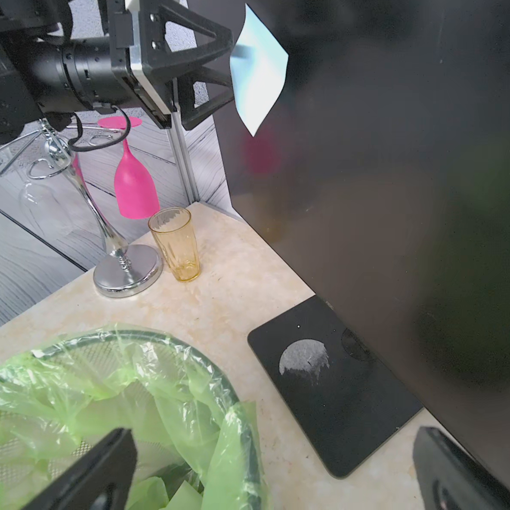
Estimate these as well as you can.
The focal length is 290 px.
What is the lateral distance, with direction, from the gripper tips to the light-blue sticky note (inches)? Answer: left by 0.7
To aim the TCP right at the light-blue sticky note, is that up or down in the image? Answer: up
